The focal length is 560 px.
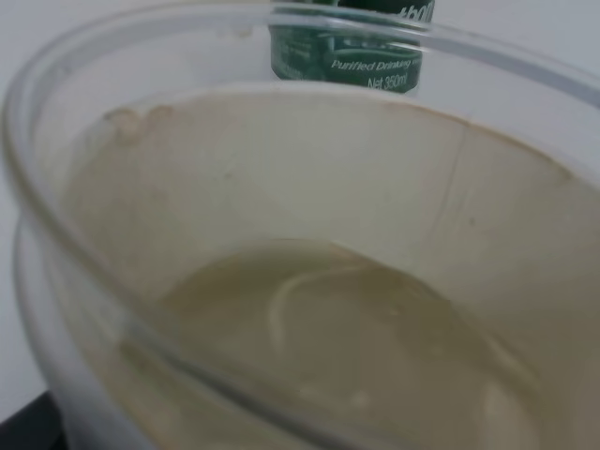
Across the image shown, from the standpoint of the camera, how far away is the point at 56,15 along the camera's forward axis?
272mm

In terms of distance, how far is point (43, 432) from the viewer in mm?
85

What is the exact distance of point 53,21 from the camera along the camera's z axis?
0.27 m
